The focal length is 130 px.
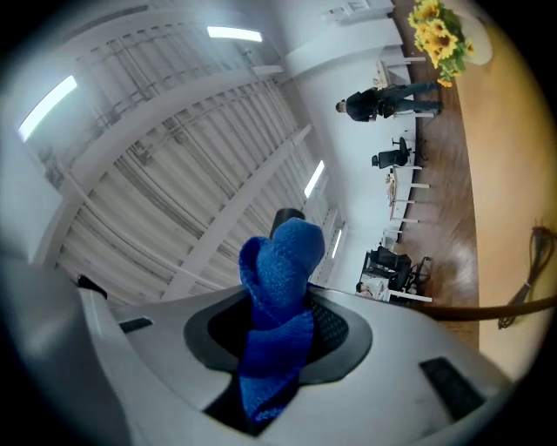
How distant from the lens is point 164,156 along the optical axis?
3.919ft

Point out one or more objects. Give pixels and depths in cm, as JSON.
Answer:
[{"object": "cloth", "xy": [280, 313], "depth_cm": 7.1}]

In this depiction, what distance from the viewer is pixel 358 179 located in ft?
11.919

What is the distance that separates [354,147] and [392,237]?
4.102 metres

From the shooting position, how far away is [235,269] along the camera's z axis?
2187 mm

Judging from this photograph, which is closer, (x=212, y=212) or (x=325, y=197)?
(x=212, y=212)

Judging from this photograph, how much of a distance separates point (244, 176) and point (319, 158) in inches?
106.02

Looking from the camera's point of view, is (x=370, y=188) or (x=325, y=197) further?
(x=325, y=197)

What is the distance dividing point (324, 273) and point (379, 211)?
3.193 m

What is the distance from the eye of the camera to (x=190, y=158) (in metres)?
1.447

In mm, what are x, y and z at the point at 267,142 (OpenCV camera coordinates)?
(-228, -1549, 2418)

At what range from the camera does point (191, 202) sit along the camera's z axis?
154.5cm

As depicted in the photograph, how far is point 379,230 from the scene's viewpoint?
4.718 m

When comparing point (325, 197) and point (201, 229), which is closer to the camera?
point (201, 229)

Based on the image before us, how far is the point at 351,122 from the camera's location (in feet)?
8.176

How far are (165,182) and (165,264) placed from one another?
105.6cm

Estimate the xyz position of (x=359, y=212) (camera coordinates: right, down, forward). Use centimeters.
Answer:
(312.3, -23.7, 463.6)

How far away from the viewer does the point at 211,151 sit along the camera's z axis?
1.650 m
